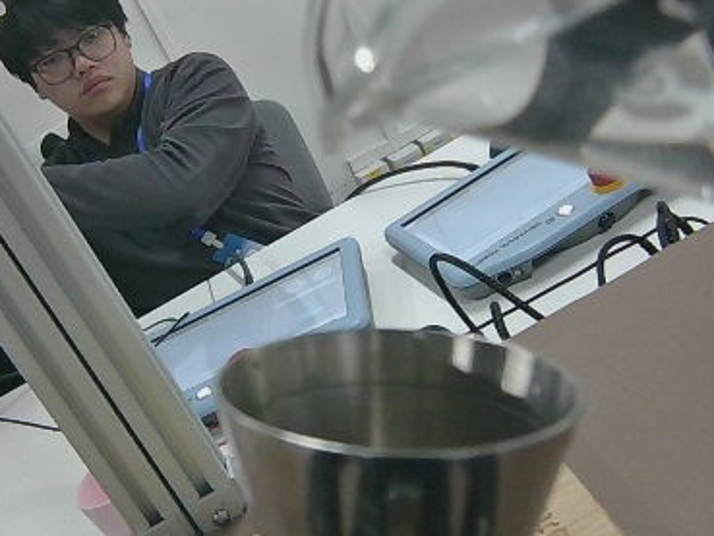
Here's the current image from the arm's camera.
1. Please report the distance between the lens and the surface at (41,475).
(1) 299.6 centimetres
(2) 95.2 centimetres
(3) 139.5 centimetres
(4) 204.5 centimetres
(2) 95.2 centimetres
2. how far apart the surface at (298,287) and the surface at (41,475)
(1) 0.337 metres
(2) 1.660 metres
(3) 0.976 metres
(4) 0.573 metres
(1) 0.337 metres
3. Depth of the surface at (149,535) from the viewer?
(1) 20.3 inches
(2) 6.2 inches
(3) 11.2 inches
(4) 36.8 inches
(1) 20.3 inches
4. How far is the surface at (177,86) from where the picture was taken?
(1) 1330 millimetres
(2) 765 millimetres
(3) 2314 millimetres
(1) 1330 millimetres
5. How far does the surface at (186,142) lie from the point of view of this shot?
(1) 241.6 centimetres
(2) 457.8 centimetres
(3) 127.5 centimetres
(3) 127.5 centimetres
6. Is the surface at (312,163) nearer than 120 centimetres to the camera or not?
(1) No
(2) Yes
(1) No
